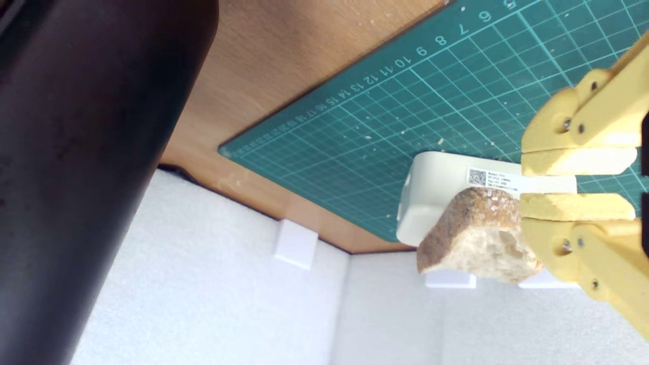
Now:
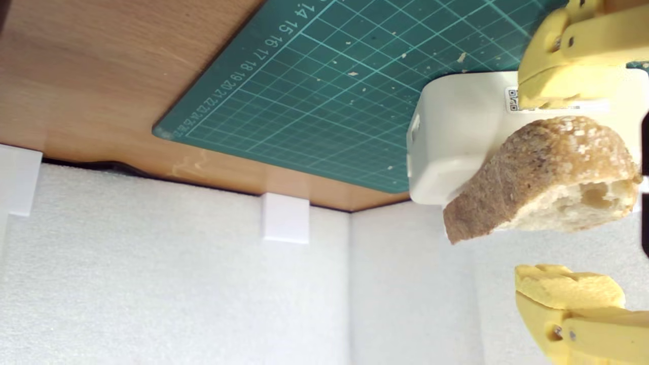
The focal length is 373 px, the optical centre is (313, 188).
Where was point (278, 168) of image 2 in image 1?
[300, 198]
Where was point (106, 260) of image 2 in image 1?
[152, 241]
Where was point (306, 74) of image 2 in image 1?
[337, 131]
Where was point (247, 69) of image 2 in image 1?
[299, 120]
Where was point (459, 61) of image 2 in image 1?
[439, 143]
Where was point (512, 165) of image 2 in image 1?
[453, 212]
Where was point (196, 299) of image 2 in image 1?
[210, 291]
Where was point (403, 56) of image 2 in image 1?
[402, 132]
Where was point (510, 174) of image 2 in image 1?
[451, 218]
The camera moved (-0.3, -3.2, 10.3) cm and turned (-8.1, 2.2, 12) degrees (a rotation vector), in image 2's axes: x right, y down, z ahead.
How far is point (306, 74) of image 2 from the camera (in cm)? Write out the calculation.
Match in image 1: (337, 131)
Lens distortion: small
With the camera's turn undone = (337, 131) rotated by (8.1, -2.2, -12) degrees = (305, 74)
Parallax in x = 305 - 306 = -1 px, too small to triangulate
Depth ~ 24.1 cm
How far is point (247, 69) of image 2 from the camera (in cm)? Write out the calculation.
Match in image 1: (299, 120)
Lens distortion: small
With the camera's turn undone = (299, 120) rotated by (8.1, -2.2, -12) degrees = (264, 70)
Parallax in x = 264 - 247 = 17 px
Pixels from centre = 264 - 313 = -49 px
Depth = (focal length * move right - pixels from centre * move ahead) / parallax = (373 * (-0.3) - (-49) * 10.3) / 17 = (-111.9 - (-504.7)) / 17 = 392.8 / 17 = 23.1 cm
